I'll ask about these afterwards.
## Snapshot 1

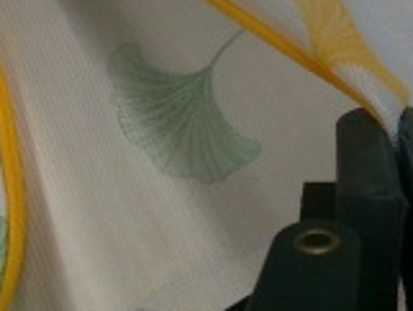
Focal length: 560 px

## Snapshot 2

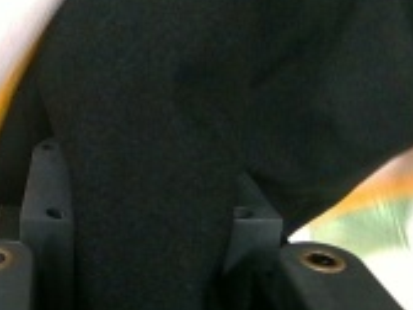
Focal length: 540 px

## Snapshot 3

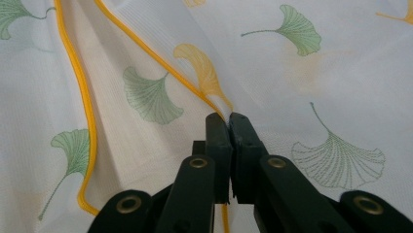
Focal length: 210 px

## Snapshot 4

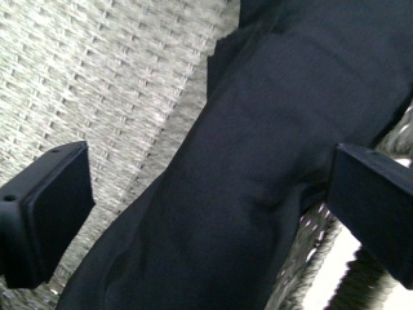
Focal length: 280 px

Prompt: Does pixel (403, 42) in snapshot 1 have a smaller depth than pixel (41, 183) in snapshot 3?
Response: No.

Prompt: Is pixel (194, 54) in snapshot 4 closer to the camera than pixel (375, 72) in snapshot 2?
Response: No.

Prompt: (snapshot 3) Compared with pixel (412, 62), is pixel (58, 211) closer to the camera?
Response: Yes.

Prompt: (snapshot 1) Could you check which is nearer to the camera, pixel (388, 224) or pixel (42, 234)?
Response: Pixel (388, 224).

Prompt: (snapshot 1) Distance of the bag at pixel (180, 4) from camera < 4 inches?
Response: No.

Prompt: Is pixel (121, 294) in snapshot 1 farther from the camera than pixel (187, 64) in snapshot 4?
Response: No.

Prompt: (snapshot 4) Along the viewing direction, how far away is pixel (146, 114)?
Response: Around 8.1 inches.

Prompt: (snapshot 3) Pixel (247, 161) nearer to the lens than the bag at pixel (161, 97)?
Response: Yes.

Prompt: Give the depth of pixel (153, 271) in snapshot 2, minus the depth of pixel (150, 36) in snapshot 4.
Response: -5.0 inches.

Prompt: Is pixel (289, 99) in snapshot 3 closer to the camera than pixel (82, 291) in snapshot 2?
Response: No.

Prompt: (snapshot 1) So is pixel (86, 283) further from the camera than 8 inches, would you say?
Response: No.

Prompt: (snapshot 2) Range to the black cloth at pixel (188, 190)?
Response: Around 3.2 inches.

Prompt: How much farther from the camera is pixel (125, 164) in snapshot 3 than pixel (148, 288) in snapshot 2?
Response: 2.8 inches.

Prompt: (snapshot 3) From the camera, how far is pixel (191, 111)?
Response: Around 6.2 inches.

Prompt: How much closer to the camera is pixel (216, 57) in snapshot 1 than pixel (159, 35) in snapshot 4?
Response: 1.3 inches.

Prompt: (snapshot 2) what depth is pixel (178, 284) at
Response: Around 3.0 inches.

